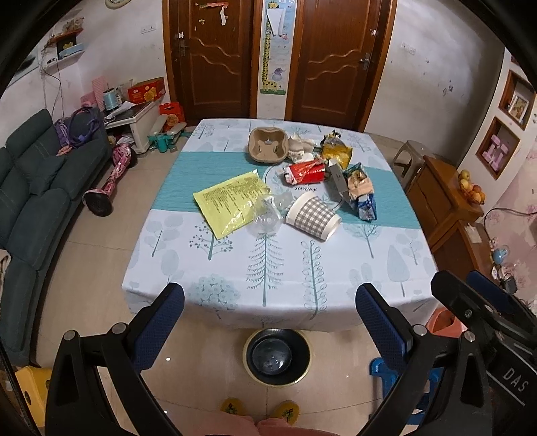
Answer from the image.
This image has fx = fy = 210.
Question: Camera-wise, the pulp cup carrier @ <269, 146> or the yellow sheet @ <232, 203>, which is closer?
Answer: Between the pulp cup carrier @ <269, 146> and the yellow sheet @ <232, 203>, the lens is nearest to the yellow sheet.

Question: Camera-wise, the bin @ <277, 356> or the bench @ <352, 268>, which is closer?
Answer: Between the bin @ <277, 356> and the bench @ <352, 268>, the lens is nearest to the bench.

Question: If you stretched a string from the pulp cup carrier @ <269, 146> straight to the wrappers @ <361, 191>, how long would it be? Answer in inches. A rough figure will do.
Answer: Taking depth into account, the pulp cup carrier @ <269, 146> and the wrappers @ <361, 191> are 11 in apart.

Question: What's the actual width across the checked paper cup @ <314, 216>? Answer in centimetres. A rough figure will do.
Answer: Width-wise, the checked paper cup @ <314, 216> comes in at 9 cm.

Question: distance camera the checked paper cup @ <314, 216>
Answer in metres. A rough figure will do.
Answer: The checked paper cup @ <314, 216> has a depth from the camera of 0.36 m.

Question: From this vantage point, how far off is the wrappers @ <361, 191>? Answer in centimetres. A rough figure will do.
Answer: In this image, the depth of the wrappers @ <361, 191> is roughly 39 cm.

